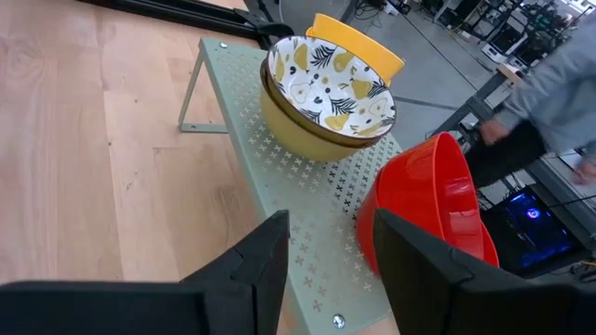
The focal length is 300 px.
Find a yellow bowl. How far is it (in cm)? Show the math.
Pixel: (328, 29)
Opposite edges: (314, 21), (396, 72)
Apparent size = √((396 − 314)² + (72 − 21)²) = 97 px
Physical size ≈ 12.1 cm
Distance = focal length × physical size / apparent size = 300 × 12.1 / 97 = 37.4 cm
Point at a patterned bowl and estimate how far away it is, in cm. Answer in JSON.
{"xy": [331, 89], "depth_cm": 28.4}
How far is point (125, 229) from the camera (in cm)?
30.3
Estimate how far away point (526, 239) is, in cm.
191.5
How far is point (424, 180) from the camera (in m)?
0.195
